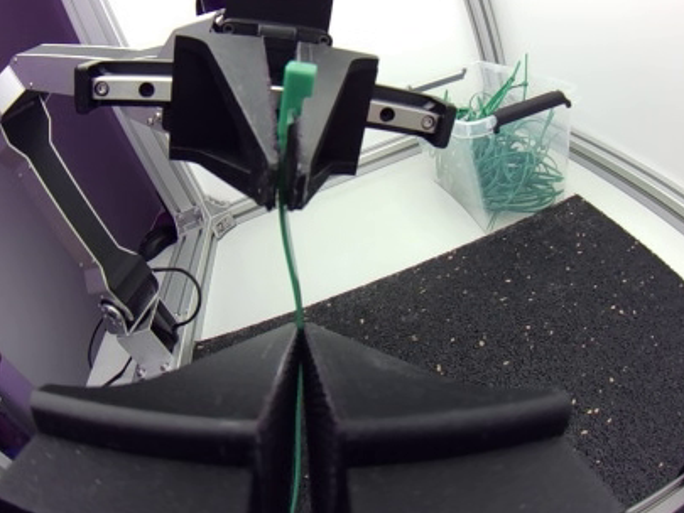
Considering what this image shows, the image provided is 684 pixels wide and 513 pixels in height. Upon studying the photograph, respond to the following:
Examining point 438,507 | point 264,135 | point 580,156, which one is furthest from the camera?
point 580,156

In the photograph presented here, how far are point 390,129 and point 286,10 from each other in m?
0.07

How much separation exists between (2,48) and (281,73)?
2077mm

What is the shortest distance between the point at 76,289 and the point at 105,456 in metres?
1.85

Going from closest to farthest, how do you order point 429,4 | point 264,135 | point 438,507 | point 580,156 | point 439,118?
point 438,507
point 264,135
point 439,118
point 580,156
point 429,4

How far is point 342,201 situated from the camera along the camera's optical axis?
72.0 centimetres

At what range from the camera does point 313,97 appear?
97 millimetres

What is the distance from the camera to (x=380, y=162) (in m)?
0.78

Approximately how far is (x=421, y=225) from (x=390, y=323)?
203mm

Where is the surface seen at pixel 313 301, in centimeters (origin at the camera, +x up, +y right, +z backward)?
(-6.1, -3.8, -52.0)

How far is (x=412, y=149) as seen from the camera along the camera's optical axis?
30.54 inches

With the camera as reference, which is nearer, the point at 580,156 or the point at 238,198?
the point at 580,156

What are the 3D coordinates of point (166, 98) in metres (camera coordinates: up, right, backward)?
(0.061, -0.067, -0.128)

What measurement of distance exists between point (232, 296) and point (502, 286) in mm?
402

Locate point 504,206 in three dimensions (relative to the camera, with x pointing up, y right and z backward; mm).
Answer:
(64, 220, -483)

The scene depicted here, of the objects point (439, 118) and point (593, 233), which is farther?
point (593, 233)

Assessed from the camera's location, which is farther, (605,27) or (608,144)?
(608,144)

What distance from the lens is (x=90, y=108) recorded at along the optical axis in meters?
0.12

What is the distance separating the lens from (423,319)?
0.42m

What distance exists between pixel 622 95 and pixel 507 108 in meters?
0.26

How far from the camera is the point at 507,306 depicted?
1.268 ft

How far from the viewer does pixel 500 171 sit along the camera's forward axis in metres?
0.45

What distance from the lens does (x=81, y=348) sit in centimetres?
134.2
